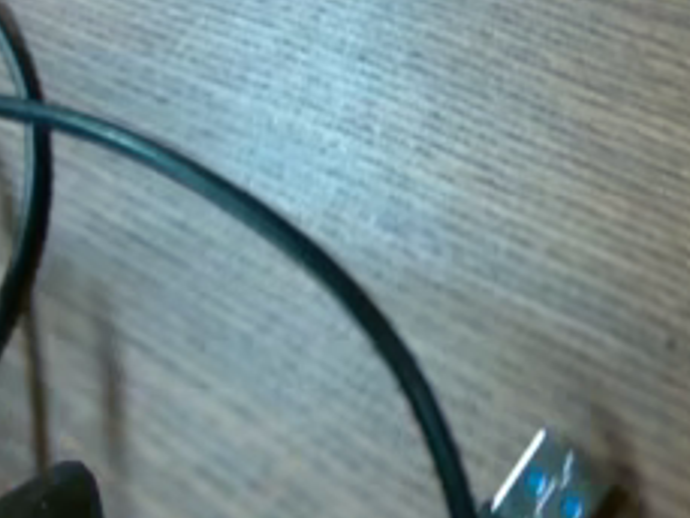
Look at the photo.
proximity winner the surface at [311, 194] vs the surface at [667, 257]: the surface at [667, 257]
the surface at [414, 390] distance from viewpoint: 15 cm
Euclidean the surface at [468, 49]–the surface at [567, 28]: 2 cm
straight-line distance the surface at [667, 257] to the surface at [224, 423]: 8 cm
